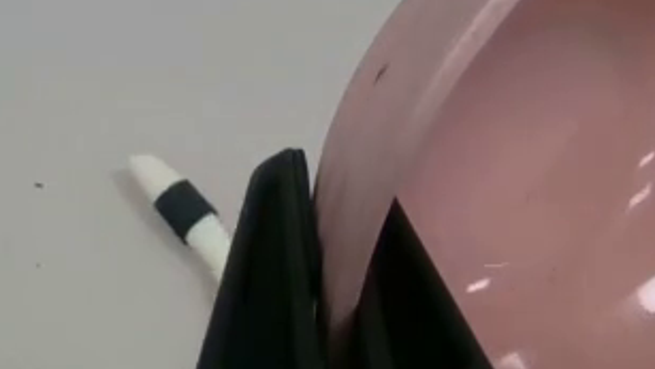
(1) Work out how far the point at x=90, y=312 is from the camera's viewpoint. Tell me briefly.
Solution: The depth of the point at x=90, y=312 is 0.328 m.
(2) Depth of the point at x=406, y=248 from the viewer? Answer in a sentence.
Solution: The distance between the lens and the point at x=406, y=248 is 0.093 m.
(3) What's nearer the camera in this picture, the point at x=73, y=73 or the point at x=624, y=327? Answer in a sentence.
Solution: Of the point at x=73, y=73 and the point at x=624, y=327, the lower depth value goes to the point at x=624, y=327.
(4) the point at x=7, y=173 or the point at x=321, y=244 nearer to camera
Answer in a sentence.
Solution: Comparing the point at x=7, y=173 and the point at x=321, y=244, the smaller distance from the camera belongs to the point at x=321, y=244.
